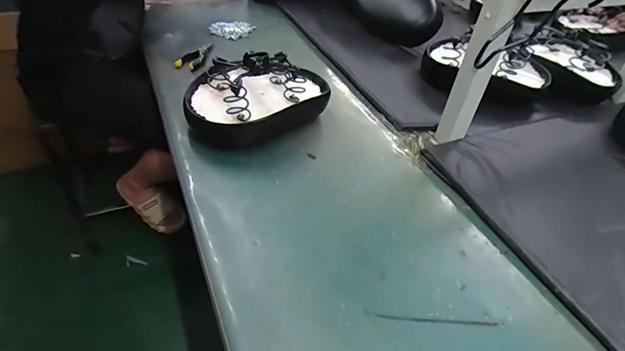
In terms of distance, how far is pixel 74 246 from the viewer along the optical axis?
1334mm

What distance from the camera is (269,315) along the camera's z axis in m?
0.456

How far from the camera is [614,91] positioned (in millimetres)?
829

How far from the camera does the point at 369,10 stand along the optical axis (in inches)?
40.46

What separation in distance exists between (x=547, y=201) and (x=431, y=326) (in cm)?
31.6

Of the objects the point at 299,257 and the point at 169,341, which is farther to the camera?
the point at 169,341

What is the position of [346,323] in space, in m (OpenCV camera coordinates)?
(0.043, 0.185, 0.456)

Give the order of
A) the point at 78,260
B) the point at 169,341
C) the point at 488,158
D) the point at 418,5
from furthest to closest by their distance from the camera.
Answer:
the point at 78,260
the point at 169,341
the point at 418,5
the point at 488,158

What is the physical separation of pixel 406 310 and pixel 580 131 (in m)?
0.605

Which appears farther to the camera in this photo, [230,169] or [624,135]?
[624,135]

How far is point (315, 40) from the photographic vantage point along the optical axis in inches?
39.59

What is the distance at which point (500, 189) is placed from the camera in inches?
24.34

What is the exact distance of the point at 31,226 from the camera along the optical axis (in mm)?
1338

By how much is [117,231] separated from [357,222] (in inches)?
41.99

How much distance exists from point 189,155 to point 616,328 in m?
0.675

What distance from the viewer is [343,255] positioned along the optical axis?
52.4 centimetres

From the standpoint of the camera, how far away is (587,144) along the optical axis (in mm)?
736

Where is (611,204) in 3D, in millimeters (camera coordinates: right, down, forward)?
(495, 49, 598)

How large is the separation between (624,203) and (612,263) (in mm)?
144

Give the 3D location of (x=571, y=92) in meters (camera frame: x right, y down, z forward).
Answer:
(0.608, -0.195, 0.855)

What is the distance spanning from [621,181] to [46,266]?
166.2 centimetres

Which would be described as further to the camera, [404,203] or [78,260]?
[78,260]

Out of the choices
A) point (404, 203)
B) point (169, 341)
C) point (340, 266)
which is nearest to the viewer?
point (340, 266)
